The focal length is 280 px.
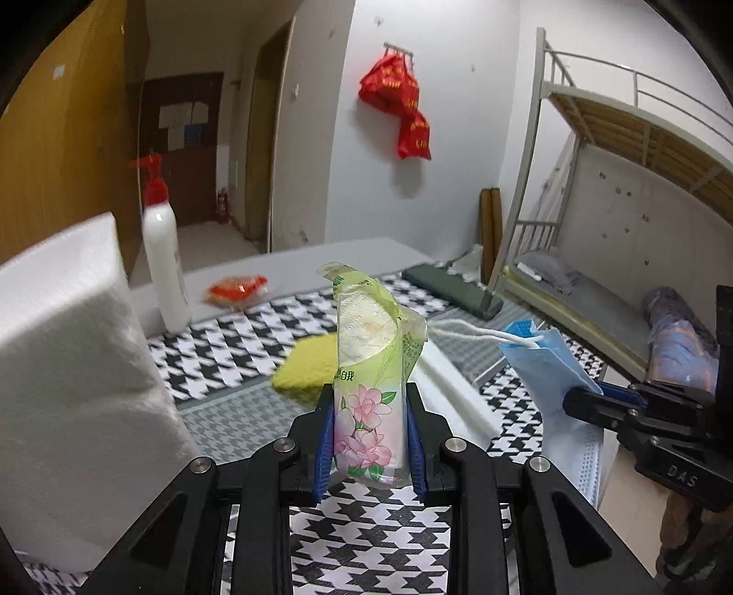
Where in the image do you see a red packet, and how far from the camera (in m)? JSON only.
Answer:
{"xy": [236, 289], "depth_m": 0.331}

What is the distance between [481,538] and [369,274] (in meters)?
0.435

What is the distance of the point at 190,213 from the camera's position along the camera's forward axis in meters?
2.928

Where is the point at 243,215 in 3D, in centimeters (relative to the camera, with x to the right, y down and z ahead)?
(-128.8, -106.4, 257.8)

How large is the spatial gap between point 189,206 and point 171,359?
3662 millimetres

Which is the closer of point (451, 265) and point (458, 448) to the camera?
point (458, 448)

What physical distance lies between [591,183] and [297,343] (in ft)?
7.529

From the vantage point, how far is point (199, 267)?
205.7 centimetres

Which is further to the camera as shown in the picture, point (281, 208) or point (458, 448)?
point (281, 208)

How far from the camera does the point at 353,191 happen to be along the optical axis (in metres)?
1.337

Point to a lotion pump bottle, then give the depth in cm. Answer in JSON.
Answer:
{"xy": [163, 247], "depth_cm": 22.4}

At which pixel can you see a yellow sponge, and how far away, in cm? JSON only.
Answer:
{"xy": [307, 366], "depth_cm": 24.5}

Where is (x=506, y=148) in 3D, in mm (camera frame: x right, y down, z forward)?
(1171, -1444, 1864)

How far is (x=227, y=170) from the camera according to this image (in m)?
2.933

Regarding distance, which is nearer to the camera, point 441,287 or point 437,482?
point 437,482

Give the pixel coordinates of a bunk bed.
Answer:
(635, 139)

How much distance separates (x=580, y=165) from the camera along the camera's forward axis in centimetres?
142.8

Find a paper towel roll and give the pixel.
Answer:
[69,366]

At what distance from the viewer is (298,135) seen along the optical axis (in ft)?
4.450

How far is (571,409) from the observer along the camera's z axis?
134 mm

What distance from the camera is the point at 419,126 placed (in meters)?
1.219

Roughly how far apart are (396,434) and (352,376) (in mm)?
26

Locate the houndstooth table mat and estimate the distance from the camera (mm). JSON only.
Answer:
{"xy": [220, 348], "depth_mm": 272}
